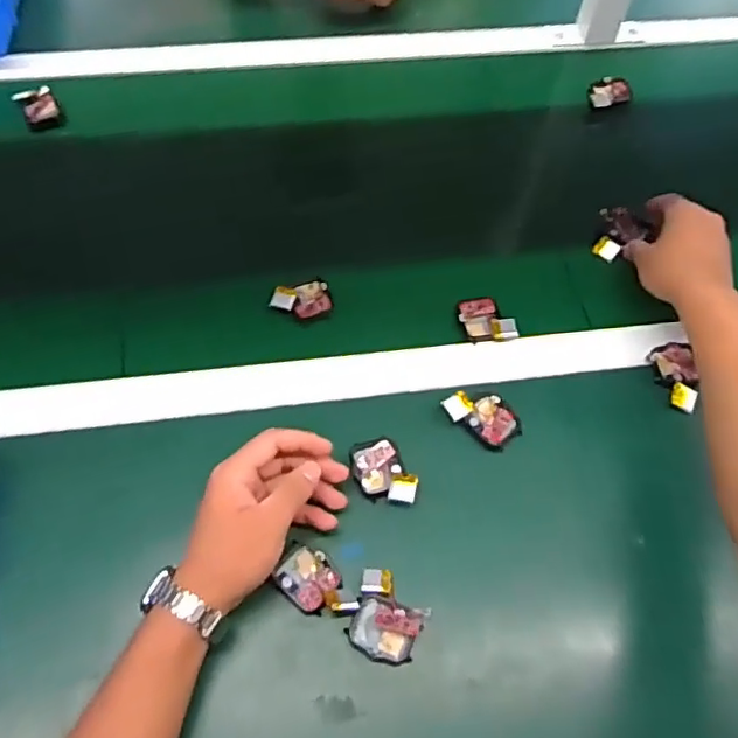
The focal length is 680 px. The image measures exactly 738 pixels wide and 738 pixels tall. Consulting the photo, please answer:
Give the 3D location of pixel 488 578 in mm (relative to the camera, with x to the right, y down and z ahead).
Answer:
(85, 149, 485)

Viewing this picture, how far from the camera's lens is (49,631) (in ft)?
1.563

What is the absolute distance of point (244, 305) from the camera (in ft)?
2.016

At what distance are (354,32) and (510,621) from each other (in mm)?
731

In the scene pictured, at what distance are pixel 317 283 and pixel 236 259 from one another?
0.272 metres

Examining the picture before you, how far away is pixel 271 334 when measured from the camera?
61.6 cm

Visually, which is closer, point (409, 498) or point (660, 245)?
point (409, 498)

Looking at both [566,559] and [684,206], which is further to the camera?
[684,206]

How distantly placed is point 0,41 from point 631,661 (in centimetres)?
83.4

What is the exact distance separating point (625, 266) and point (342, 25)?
1.616 ft

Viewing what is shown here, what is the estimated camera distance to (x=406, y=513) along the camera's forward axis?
0.508m

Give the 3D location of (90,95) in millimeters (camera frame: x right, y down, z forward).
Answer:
(-296, -291, 724)

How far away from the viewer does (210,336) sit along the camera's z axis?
60.5 cm

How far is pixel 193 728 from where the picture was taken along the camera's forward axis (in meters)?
0.439

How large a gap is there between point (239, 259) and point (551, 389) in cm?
44.9

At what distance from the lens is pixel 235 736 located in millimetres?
438

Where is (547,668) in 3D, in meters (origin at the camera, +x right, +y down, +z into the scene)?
(0.120, 0.202, 0.459)

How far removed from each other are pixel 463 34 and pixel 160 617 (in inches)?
29.75

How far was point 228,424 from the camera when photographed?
581 millimetres

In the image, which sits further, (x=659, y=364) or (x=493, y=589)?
(x=659, y=364)

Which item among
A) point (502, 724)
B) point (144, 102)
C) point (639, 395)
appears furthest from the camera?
point (144, 102)

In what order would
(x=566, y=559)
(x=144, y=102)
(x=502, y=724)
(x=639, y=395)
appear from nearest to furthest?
1. (x=502, y=724)
2. (x=566, y=559)
3. (x=639, y=395)
4. (x=144, y=102)

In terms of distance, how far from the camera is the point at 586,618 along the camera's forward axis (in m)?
0.474
